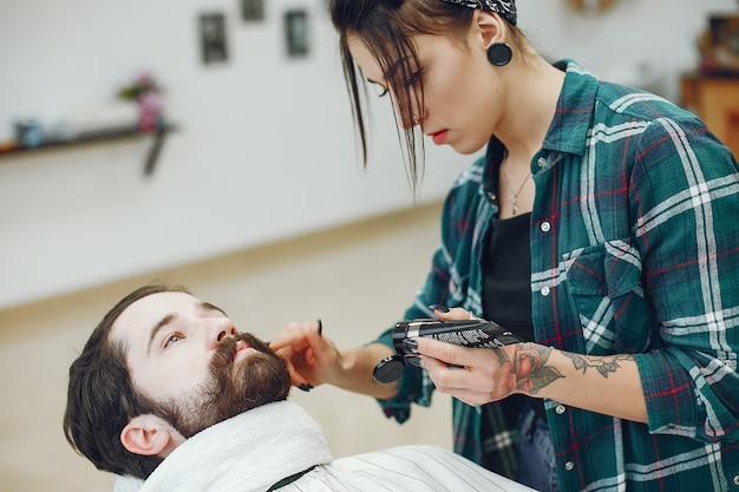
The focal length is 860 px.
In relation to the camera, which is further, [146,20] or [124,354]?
[146,20]

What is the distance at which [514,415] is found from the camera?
1695 mm

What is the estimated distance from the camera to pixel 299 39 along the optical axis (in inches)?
222

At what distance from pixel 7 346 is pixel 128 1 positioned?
2017 mm

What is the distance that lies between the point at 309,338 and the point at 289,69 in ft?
13.8

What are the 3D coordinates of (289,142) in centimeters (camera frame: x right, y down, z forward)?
(-53, -69, 569)

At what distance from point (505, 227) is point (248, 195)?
412cm

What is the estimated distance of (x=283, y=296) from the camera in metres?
4.88

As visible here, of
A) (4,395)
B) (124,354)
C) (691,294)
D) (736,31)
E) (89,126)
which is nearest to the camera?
(691,294)

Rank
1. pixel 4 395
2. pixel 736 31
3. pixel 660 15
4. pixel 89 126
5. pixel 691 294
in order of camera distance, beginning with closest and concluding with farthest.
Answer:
pixel 691 294, pixel 4 395, pixel 89 126, pixel 736 31, pixel 660 15

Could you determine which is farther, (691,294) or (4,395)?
(4,395)

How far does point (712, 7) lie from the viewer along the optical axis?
7203mm

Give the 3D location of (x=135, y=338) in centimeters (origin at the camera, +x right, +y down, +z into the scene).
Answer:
(-44, 17, 160)

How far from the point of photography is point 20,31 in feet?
14.9

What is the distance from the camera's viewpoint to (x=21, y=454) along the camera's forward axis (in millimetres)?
3398

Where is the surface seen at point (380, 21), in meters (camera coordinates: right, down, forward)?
(0.02, -0.36, 1.38)

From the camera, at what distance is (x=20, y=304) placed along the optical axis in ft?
15.9

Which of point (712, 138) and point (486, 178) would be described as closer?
point (712, 138)

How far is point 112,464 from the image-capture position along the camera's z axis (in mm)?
1562

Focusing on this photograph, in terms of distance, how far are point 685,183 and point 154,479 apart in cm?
95

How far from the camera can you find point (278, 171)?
5.68 metres

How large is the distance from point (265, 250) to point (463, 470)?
169 inches

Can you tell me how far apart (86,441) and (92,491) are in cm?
168
